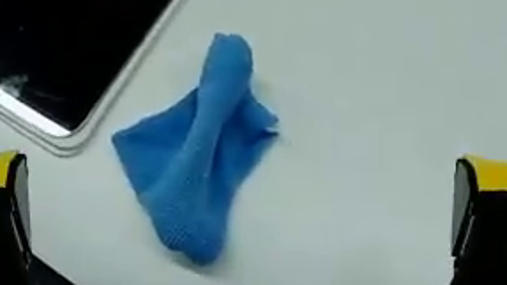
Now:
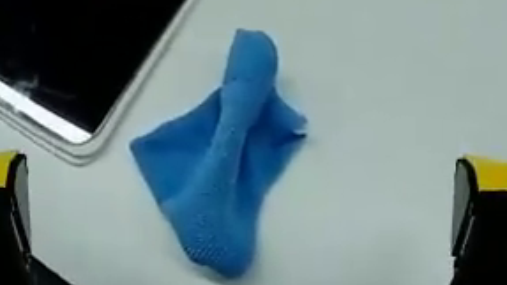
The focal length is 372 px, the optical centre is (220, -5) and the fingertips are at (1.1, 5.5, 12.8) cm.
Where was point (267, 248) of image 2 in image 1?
[238, 238]
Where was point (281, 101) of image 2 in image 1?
[255, 101]
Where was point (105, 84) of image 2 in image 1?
[90, 82]
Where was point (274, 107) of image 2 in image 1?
[248, 106]
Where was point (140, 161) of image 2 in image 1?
[121, 154]
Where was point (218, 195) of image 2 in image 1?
[191, 187]
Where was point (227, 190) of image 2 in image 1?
[199, 183]
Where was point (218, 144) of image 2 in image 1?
[193, 139]
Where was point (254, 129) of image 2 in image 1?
[227, 126]
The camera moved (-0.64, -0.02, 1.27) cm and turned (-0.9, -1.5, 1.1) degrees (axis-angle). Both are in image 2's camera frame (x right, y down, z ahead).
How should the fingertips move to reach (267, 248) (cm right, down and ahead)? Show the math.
Match in image 1: (238, 238)
Lens distortion: too large to triangulate
Estimated depth ~ 13.8 cm
Right of the camera ~ 2.1 cm
Down from the camera ~ 11.4 cm
From the fingertips = (right, down, depth) - fingertips = (2.1, 11.4, 13.8) - (1.1, 5.5, 12.8) = (1.0, 5.9, 1.0) cm
Would the fingertips close on that exact spot? no
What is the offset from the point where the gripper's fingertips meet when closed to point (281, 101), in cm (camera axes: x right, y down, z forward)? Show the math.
Match in image 1: (255, 101)
Lens distortion: too large to triangulate
Estimated depth ~ 18.6 cm
Right of the camera ~ 3.2 cm
Down from the camera ~ 5.5 cm
From the fingertips = (right, down, depth) - fingertips = (3.2, 5.5, 18.6) - (1.1, 5.5, 12.8) = (2.1, 0.0, 5.8) cm
Would the fingertips close on that exact spot? no
